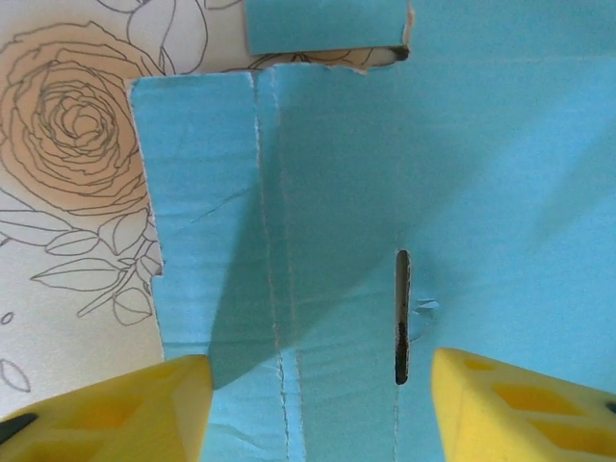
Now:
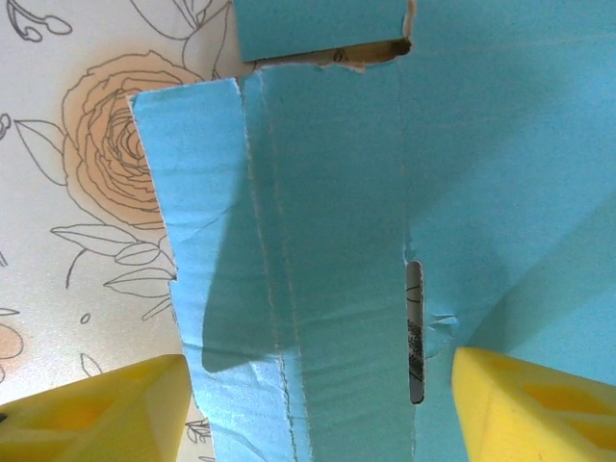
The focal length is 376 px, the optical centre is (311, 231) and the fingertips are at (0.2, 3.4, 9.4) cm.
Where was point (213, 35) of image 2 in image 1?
[161, 11]
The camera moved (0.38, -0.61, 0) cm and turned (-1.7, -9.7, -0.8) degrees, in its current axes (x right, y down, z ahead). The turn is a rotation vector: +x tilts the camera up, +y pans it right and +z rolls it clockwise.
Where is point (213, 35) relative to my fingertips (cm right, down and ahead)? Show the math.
In image 1: (161, 11)
Lens distortion: small
With the camera's turn undone = (161, 11) rotated by (1.7, 9.7, 0.8) degrees = (232, 6)
Parallax in y = 6 - 35 = -29 px
Pixels from centre = 6 - 231 = -225 px
Depth = (focal length · move down - pixels from centre · move ahead) / parallax = (376 · (-0.61) - (-225) · 0) / (-29) = (-229.36 - 0) / (-29) = -229.36 / (-29) = 7.9 cm
Right of the camera = (x - centre x) · depth / focal length = (213 - 311) · 7.9 / 376 = -2.1 cm
Down from the camera = (y - centre y) · depth / focal length = (35 - 231) · 7.9 / 376 = -4.1 cm
Offset = (right, down, depth) - fingertips = (-2.1, -4.1, 7.9) - (0.2, 3.4, 9.4) = (-2.3, -7.5, -1.5) cm
Between the fingers? no
